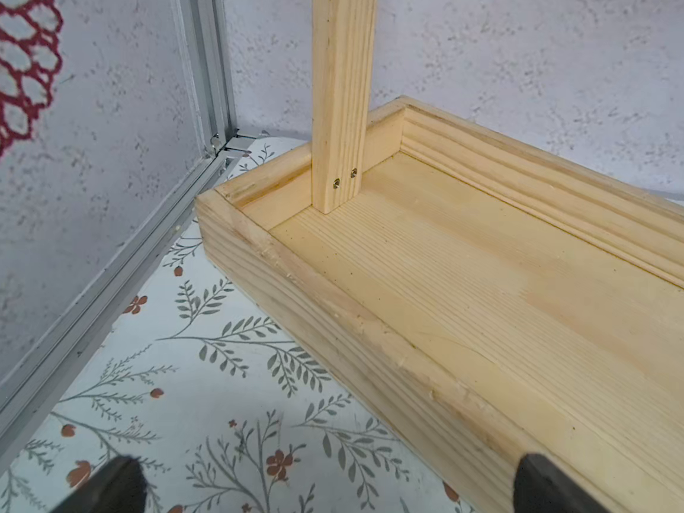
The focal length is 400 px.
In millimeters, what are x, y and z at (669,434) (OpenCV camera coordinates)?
(169, 86, 207)

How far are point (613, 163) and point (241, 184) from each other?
37.0cm

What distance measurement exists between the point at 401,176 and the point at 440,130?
5.0 centimetres

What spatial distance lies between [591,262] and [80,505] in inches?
12.60

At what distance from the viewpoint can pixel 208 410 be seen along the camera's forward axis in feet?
0.700

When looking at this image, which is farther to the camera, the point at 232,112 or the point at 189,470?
the point at 232,112

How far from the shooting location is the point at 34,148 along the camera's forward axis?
0.264 metres

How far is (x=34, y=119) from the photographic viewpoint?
0.854ft

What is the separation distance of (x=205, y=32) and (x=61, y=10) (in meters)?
0.150

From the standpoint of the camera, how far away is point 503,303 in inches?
10.37

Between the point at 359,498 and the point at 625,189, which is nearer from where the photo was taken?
the point at 359,498

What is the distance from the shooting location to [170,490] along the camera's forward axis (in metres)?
0.186

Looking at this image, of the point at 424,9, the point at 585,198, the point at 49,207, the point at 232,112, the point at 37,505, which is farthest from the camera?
the point at 232,112

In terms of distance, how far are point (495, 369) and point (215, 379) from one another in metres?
0.160

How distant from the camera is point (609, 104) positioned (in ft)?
1.215

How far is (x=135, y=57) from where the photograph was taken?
337 millimetres

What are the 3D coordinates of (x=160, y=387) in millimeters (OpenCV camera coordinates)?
(-101, 68, 221)

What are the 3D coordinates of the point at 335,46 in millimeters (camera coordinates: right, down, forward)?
(-4, -122, 244)

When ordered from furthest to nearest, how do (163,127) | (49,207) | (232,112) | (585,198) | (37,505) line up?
1. (232,112)
2. (163,127)
3. (585,198)
4. (49,207)
5. (37,505)

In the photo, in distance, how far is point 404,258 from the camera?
0.956 ft

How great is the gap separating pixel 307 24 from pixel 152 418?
1.150 ft

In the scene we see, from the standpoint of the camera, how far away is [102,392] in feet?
0.714

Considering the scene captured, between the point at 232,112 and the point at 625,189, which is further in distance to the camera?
the point at 232,112
